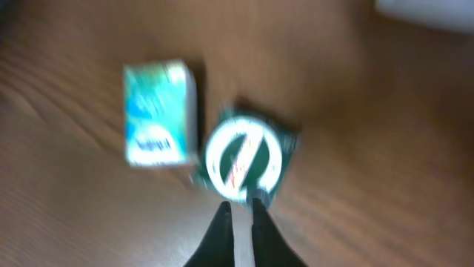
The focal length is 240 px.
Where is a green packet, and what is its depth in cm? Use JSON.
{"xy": [250, 147], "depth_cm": 17.8}
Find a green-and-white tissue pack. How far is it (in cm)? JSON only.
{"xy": [160, 84], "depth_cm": 18.8}
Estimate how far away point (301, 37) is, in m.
0.204
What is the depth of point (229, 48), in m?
0.212
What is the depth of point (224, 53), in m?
0.213
